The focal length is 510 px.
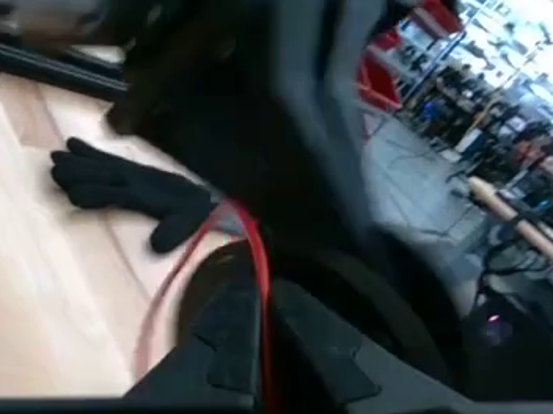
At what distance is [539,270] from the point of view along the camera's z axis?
2386 millimetres

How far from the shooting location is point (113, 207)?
1.400 ft

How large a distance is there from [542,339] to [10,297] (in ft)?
7.658

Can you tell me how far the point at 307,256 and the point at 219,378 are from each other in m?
0.070

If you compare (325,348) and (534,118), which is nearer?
(325,348)

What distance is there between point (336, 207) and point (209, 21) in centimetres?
5.3

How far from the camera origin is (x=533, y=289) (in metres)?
2.414

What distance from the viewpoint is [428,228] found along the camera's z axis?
4.156m

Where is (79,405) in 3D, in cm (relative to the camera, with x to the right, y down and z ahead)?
(-1.4, 1.4, 3.4)

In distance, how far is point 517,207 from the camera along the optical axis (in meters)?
2.268

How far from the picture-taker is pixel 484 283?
251.9 cm

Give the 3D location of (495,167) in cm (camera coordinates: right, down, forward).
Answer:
(187.6, -34.9, 466.6)

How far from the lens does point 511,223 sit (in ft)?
7.159

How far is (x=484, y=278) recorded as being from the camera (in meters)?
2.528

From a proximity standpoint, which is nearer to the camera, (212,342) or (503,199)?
(212,342)

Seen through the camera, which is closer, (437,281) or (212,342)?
(212,342)

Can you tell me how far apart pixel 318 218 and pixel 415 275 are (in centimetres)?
2.7
